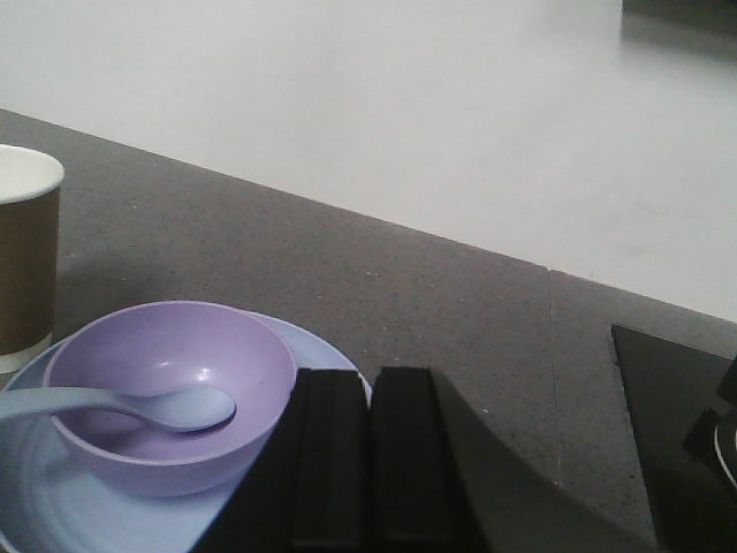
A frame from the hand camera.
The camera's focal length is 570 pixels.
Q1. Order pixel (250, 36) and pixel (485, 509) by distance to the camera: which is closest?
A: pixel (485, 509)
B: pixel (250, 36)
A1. A

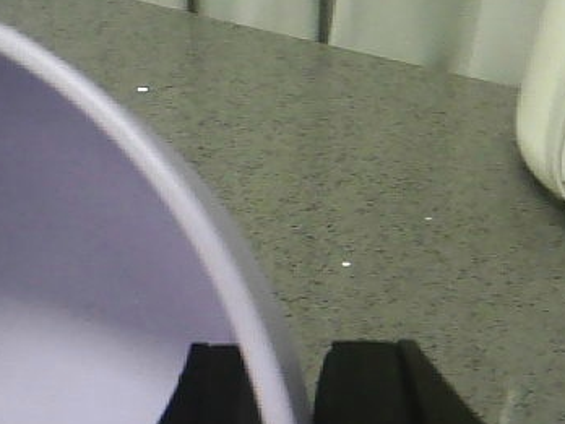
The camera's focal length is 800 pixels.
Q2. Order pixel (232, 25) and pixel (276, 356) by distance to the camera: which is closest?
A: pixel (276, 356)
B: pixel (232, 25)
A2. A

